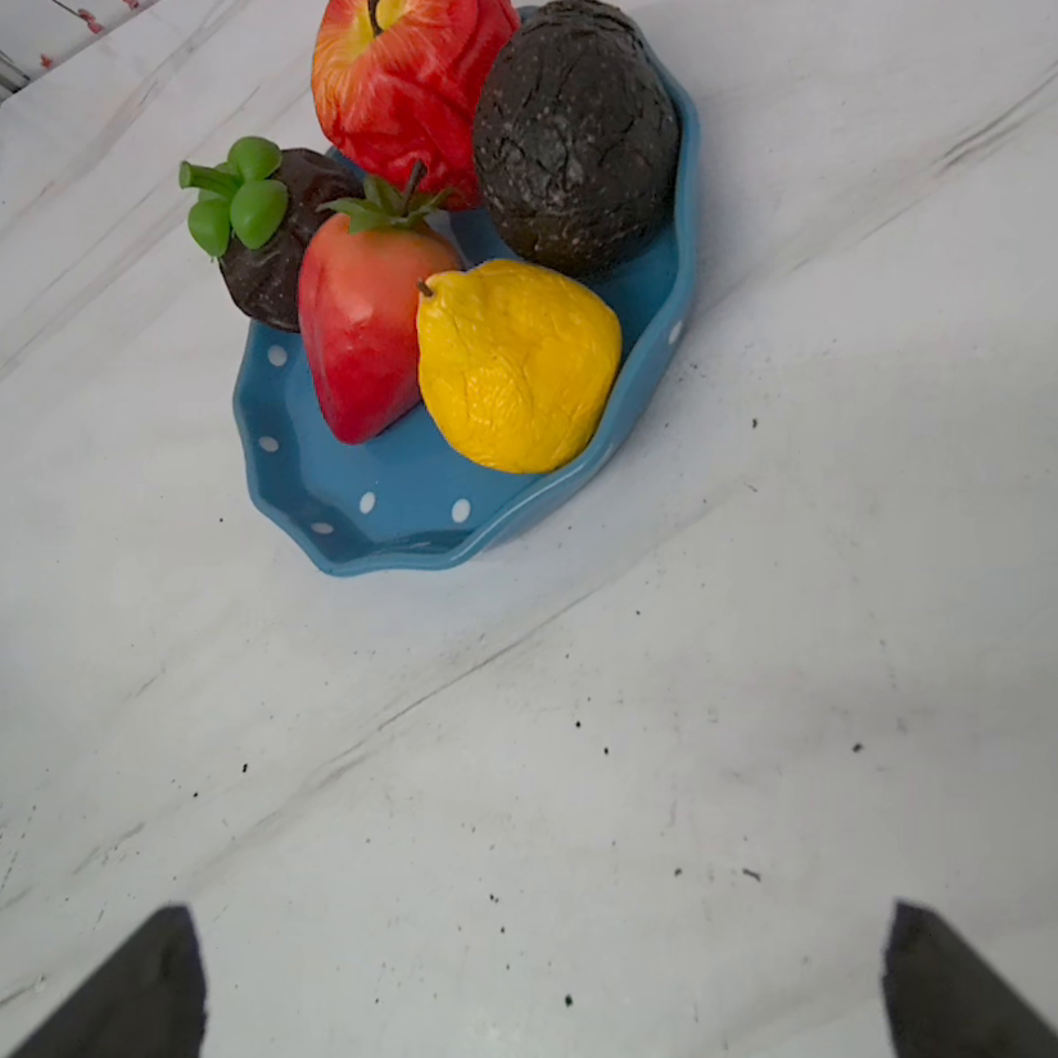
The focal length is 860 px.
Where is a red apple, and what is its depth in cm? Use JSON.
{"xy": [419, 19], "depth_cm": 26.1}
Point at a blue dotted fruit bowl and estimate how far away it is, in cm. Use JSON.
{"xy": [393, 501], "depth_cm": 29.3}
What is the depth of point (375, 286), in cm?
26.0
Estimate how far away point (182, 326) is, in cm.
43.2
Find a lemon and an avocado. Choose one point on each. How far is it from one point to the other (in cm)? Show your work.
Lemon: at (512, 330), depth ≈ 22.3 cm
Avocado: at (573, 116), depth ≈ 22.1 cm
Offset across the image ≈ 5.3 cm
Depth offset = 22.3 - 22.1 = 0.2 cm
Distance = sqrt(offset across the image^2 + depth offset^2) = sqrt(5.3^2 + 0.2^2) = 5.3 cm
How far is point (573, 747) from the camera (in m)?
0.23
